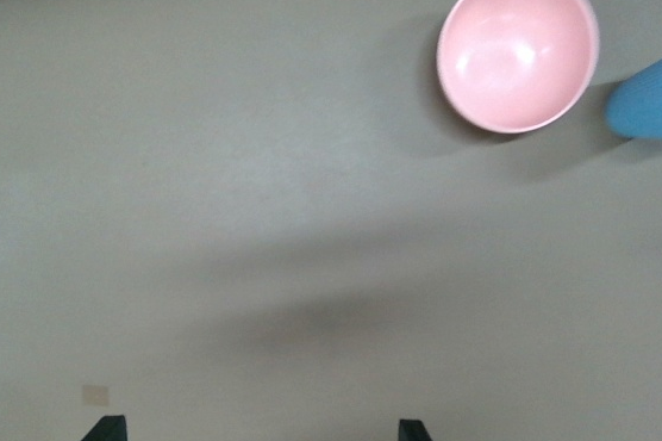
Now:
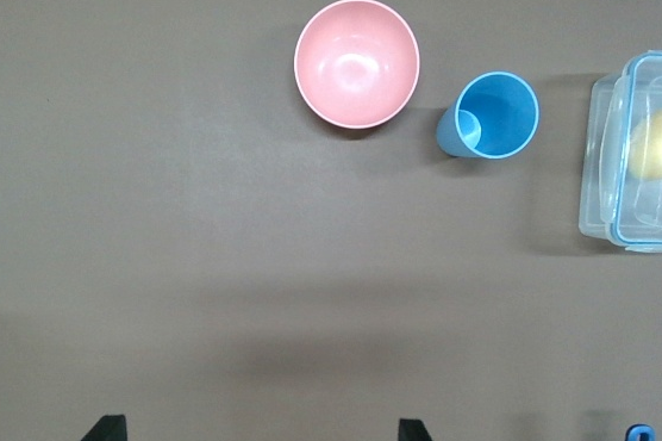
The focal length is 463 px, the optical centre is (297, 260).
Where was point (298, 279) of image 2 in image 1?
[463, 314]
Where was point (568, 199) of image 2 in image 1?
out of view
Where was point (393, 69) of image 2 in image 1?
[554, 50]
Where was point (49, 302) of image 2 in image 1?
[184, 387]
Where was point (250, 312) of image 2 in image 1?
[413, 361]
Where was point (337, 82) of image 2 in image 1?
[482, 78]
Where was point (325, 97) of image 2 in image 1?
[472, 98]
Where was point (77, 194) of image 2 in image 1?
[196, 263]
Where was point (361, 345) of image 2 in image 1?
[546, 376]
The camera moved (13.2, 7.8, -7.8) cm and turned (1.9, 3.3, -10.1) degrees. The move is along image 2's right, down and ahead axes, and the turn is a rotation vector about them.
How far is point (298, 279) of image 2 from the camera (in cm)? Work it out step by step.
Match in image 1: (463, 314)
Lens distortion: small
With the camera's turn undone = (463, 314) rotated by (-1.9, -3.3, 10.1) degrees = (421, 354)
Shift in x = 421 - 298 = 123 px
Pixels from centre = 421 - 297 = 124 px
Depth = (focal length × move right - pixels from centre × move ahead) / shift = (463 × 13.2 - 124 × (-7.8)) / 123 = (6111.6 - (-967.2)) / 123 = 7078.8 / 123 = 57.6 cm
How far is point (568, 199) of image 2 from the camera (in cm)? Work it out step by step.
Match in image 1: out of view, so can't triangulate
Estimated depth ≈ 56.4 cm
